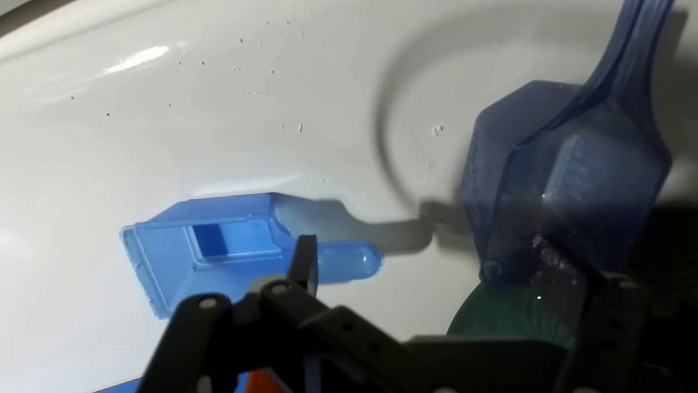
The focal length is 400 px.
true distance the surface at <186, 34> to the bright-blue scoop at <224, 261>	13.7 cm
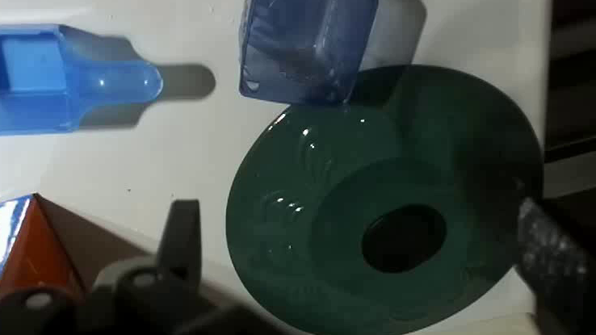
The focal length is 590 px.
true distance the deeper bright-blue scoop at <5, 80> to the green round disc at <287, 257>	24.0 cm
